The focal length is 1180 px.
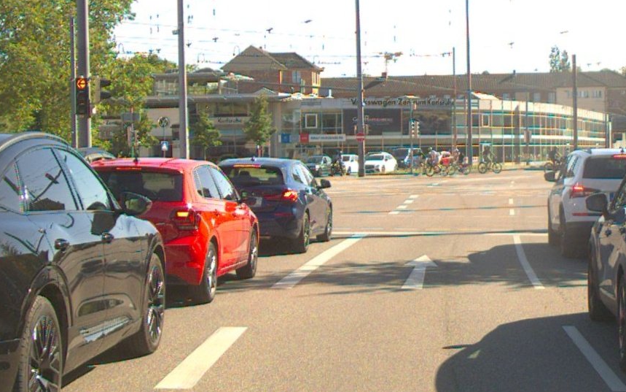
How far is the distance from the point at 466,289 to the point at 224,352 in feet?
16.1

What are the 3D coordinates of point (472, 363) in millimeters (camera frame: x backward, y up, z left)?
(-8746, -1184, -1189)

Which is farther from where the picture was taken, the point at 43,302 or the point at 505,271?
the point at 505,271

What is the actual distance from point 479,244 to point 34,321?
50.5ft

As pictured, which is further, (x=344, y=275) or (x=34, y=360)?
(x=344, y=275)

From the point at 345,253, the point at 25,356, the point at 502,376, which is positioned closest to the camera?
the point at 25,356

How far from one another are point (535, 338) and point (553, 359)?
98 cm

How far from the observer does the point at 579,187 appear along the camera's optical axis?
17661 millimetres

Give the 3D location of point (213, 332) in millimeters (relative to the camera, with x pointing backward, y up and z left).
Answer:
(-10223, -1113, 852)

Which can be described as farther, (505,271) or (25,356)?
(505,271)

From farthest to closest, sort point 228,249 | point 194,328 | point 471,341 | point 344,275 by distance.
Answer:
1. point 344,275
2. point 228,249
3. point 194,328
4. point 471,341

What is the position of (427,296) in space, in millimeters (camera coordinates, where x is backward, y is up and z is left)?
(-12973, -1050, -1268)

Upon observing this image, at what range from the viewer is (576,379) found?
8178mm

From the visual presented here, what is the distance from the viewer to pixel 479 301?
485 inches

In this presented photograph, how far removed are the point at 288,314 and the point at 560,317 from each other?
8.47 feet

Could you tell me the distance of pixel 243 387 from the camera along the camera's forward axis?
793 cm

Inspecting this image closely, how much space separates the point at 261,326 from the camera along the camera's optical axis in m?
10.6

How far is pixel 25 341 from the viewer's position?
6064 millimetres

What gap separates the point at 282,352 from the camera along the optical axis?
361 inches

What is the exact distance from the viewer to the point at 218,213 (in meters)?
12.4

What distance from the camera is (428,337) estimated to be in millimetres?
9938

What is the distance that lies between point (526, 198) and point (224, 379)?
3287 cm

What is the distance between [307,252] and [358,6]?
58.1 m
